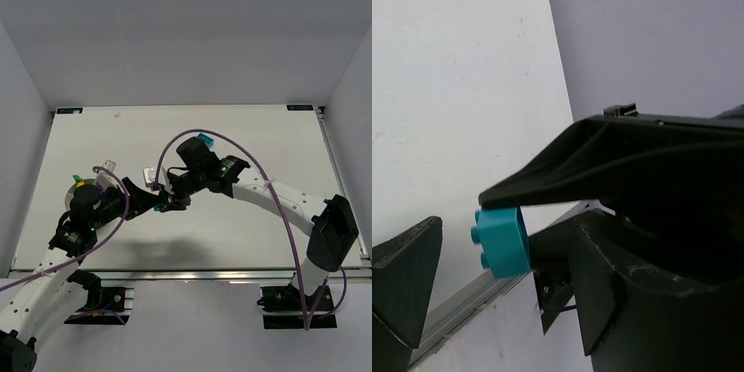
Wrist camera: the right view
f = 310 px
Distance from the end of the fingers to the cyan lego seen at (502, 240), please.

12mm

